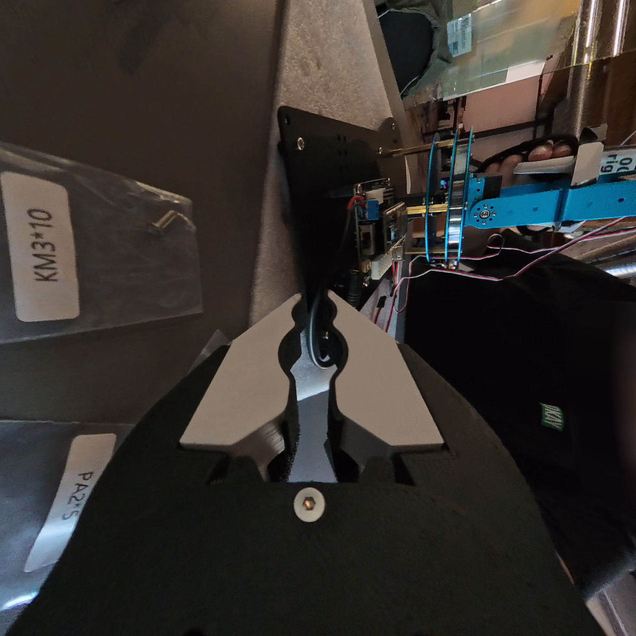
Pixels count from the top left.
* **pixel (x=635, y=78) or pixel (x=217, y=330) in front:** pixel (x=217, y=330)
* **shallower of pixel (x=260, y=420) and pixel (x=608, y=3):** pixel (x=260, y=420)
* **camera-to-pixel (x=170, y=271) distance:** 0.087 m
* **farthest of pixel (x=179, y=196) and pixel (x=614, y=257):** pixel (x=614, y=257)
